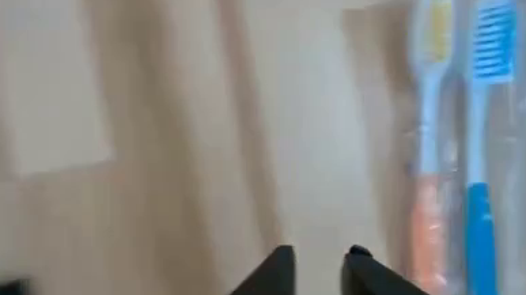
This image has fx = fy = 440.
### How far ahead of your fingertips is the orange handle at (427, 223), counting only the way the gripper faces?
50 mm.

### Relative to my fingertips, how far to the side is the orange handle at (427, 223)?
Right 43 mm.

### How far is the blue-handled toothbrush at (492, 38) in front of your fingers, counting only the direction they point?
64 mm.

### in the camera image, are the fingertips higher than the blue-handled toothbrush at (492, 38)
No.

